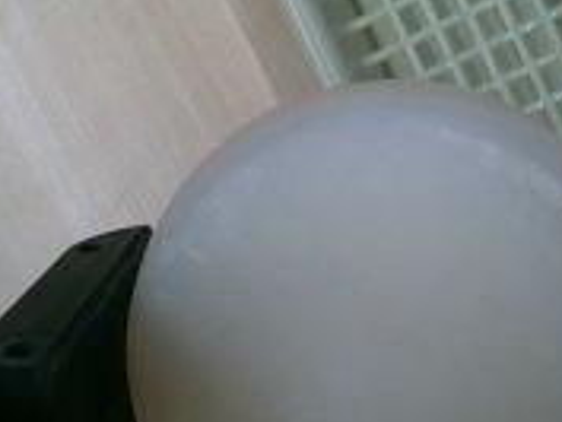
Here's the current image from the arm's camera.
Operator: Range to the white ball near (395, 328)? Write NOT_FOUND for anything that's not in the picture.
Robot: ~0.074 m
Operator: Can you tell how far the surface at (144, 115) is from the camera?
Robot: ~0.201 m
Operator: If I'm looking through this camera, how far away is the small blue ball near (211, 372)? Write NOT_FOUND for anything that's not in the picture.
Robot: NOT_FOUND
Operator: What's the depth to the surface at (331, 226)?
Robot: ~0.074 m
